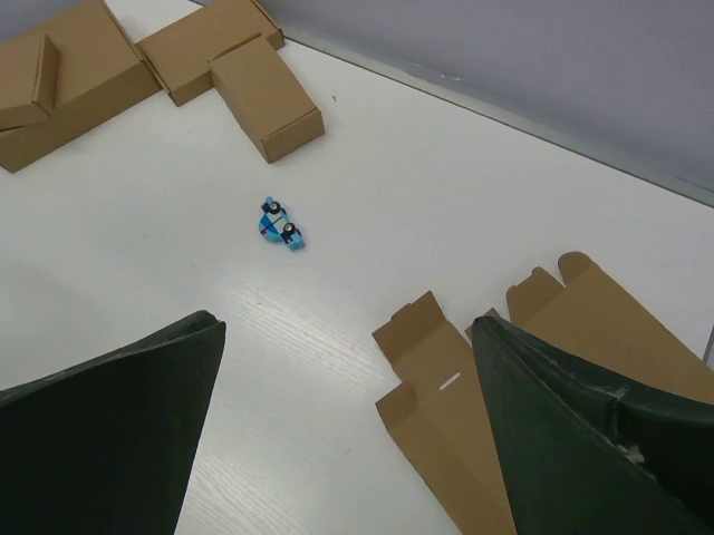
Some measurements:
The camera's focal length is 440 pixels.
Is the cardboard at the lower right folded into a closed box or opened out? Opened out
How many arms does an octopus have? Eight
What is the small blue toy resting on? It is resting on a white tabletop.
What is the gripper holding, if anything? The gripper isn't holding anything.
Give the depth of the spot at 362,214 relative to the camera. 59.2 cm
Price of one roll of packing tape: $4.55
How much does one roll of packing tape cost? $4.55
